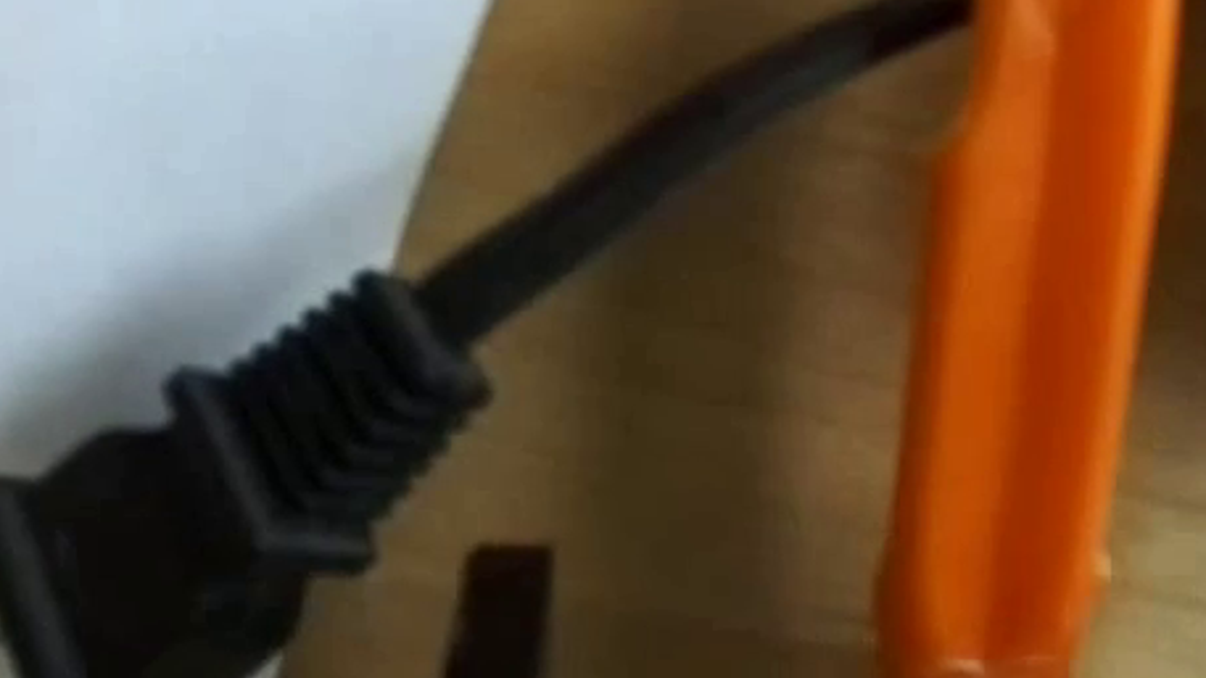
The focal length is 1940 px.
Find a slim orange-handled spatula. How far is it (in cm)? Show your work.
Pixel: (1033, 325)
Edges: (918, 293), (1140, 324)
Size in the image = sqrt((1140 - 918)^2 + (324 - 293)^2) = 224 px
Physical size ≈ 1.7 cm
Distance = focal length * physical size / size in the image = 1940 * 1.7 / 224 = 14.7 cm
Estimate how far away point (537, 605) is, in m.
0.147
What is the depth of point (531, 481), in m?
0.175
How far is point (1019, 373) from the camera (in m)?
0.148
